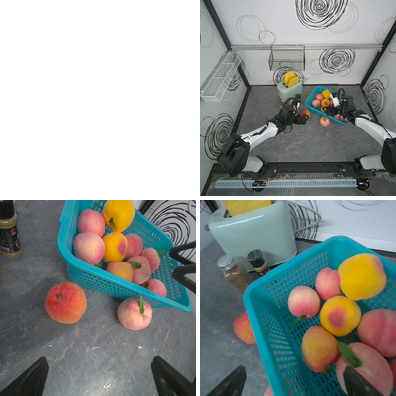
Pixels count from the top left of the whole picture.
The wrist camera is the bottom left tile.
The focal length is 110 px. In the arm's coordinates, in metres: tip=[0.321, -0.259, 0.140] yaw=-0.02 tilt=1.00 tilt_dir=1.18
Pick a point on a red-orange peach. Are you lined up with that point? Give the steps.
Red-orange peach: at (65, 302)
Spot straight below the gripper: (63, 356)
Gap right in the picture ≈ -0.020 m
Gap up in the picture ≈ 0.073 m
Picture right, in the arm's axes = (cos(yaw), sin(yaw)) = (cos(-0.02), sin(-0.02)) = (1.000, -0.020)
Picture up, in the arm's axes = (-sin(yaw), cos(yaw)) = (0.020, 1.000)
Move = gap right × picture right + gap up × picture up = -0.020 × (1.000, -0.020) + 0.073 × (0.020, 1.000) = (-0.019, 0.073) m
New position = tip + move = (0.321, -0.259) + (-0.019, 0.073) = (0.302, -0.186) m
Length of the move = √((-0.019)² + 0.073²) = 0.075 m
Lined up (within 0.02 m)? 0.075 ≥ 0.02, so no
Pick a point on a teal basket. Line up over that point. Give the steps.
Teal basket: at (61, 242)
Spot straight below the gripper: (63, 356)
Gap right in the picture ≈ -0.046 m
Gap up in the picture ≈ 0.138 m
Picture right, in the arm's axes = (cos(yaw), sin(yaw)) = (cos(-0.02), sin(-0.02)) = (1.000, -0.020)
Picture up, in the arm's axes = (-sin(yaw), cos(yaw)) = (0.020, 1.000)
Move = gap right × picture right + gap up × picture up = -0.046 × (1.000, -0.020) + 0.138 × (0.020, 1.000) = (-0.043, 0.139) m
New position = tip + move = (0.321, -0.259) + (-0.043, 0.139) = (0.278, -0.120) m
Length of the move = √((-0.043)² + 0.139²) = 0.145 m
Lined up before the move (within 0.02 m)? 0.145 ≥ 0.02, so no
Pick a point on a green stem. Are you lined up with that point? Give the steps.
Green stem: at (142, 306)
Spot straight below the gripper: (63, 356)
Gap right in the picture ≈ 0.146 m
Gap up in the picture ≈ 0.094 m
Picture right, in the arm's axes = (cos(yaw), sin(yaw)) = (cos(-0.02), sin(-0.02)) = (1.000, -0.020)
Picture up, in the arm's axes = (-sin(yaw), cos(yaw)) = (0.020, 1.000)
Move = gap right × picture right + gap up × picture up = 0.146 × (1.000, -0.020) + 0.094 × (0.020, 1.000) = (0.148, 0.091) m
New position = tip + move = (0.321, -0.259) + (0.148, 0.091) = (0.469, -0.168) m
Length of the move = √(0.148² + 0.091²) = 0.174 m
Lined up (within 0.02 m)? 0.174 ≥ 0.02, so no
